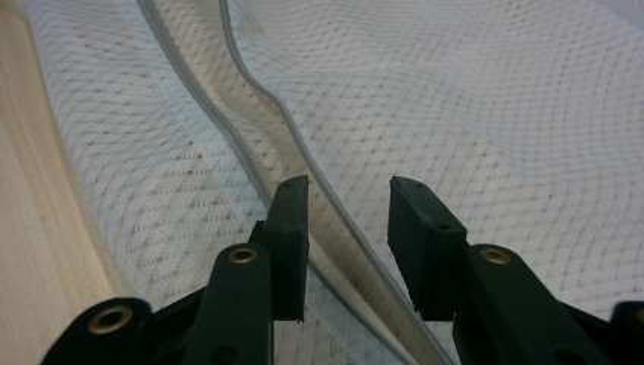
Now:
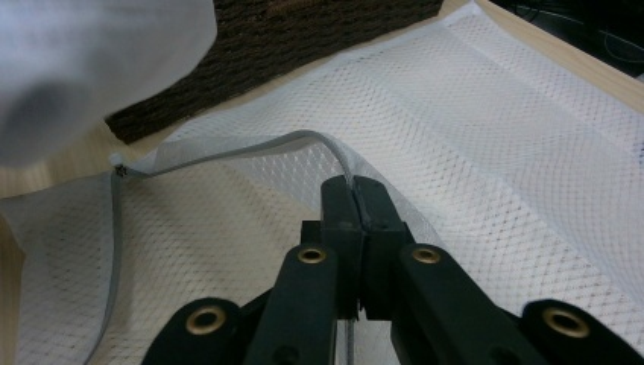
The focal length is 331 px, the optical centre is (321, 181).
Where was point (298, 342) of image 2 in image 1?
on the gripper
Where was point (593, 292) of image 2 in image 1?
out of view
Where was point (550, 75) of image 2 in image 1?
out of view
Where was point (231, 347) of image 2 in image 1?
on the gripper
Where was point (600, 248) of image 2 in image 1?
out of view
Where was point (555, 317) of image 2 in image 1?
on the gripper
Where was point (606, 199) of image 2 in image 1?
out of view
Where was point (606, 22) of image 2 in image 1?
out of view
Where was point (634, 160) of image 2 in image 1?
out of view
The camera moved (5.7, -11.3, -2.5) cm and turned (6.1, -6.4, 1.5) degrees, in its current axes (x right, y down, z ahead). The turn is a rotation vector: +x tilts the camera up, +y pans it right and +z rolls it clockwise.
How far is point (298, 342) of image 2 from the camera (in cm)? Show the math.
Match in image 1: it moves with the camera, so can't triangulate
Estimated depth ≈ 5.0 cm
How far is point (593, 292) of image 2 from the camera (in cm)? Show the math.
Match in image 1: out of view, so can't triangulate
Estimated depth ≈ 19.9 cm
